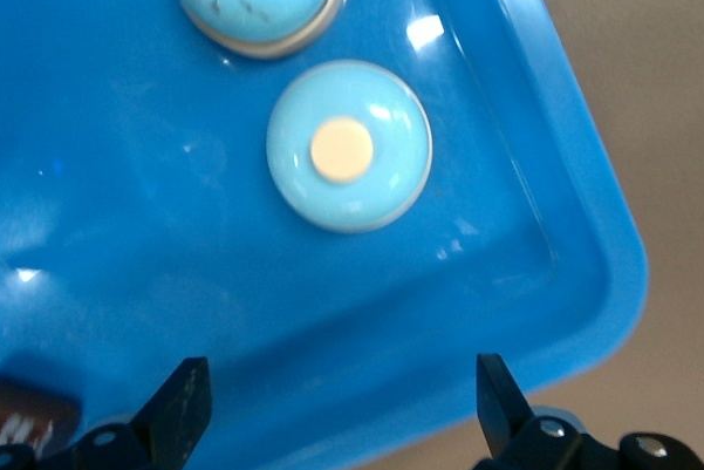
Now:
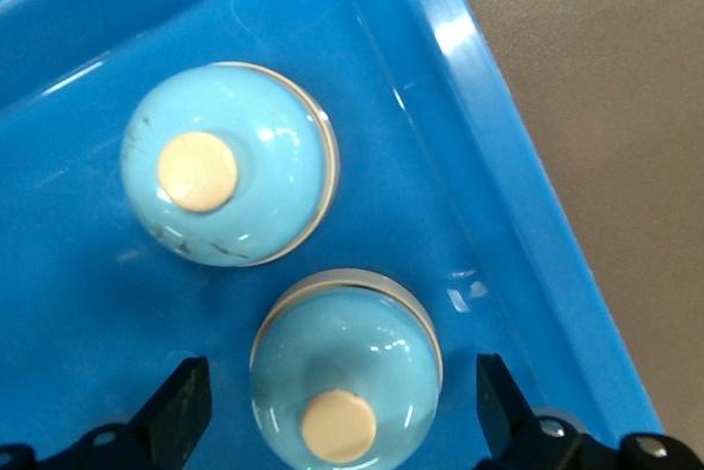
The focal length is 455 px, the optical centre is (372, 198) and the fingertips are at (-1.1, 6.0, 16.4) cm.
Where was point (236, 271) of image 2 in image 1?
[254, 64]
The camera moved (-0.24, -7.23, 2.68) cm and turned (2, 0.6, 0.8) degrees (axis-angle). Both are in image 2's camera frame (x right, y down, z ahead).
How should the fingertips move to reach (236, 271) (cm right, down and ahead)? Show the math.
In image 1: (254, 64)
Lens distortion: small
Corrected for the turn = (254, 64) rotated by (-2, -0.6, -0.8) degrees = (248, 82)
Shift in y = 82 - 271 = -189 px
Pixels from centre = 82 - 198 = -116 px
Depth = (focal length · move down - pixels from centre · move ahead) / shift = (455 · (-7.23) - (-116) · 2.68) / (-189) = (-3289.65 - (-310.88)) / (-189) = -2978.77 / (-189) = 15.8 cm
Right of the camera = (x - centre x) · depth / focal length = (236 - 372) · 15.8 / 455 = -4.7 cm
Down from the camera = (y - centre y) · depth / focal length = (271 - 198) · 15.8 / 455 = 2.5 cm
From the fingertips = (right, down, depth) - fingertips = (-4.7, 2.5, 15.8) - (-1.1, 6.0, 16.4) = (-3.6, -3.5, -0.6) cm
Would the fingertips close on that exact spot? no
